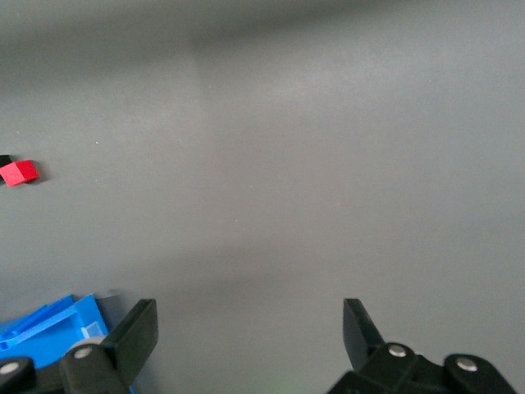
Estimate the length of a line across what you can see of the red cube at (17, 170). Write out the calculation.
Actual span ≈ 3.8 cm
Endpoints: (14, 161), (21, 182)
Span in pixels = √((21 - 14)² + (182 - 161)²) = 22 px
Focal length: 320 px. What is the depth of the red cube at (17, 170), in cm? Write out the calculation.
Depth = focal length · actual span / span in pixels = 320 · 3.8 / 22 = 55.3 cm
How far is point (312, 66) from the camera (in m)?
0.540
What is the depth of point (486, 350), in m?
0.633
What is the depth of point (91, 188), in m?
0.596
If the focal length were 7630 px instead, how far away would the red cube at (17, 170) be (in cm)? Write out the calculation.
Depth = focal length · actual span / span in pixels = 7630 · 3.8 / 22 = 1317.9 cm
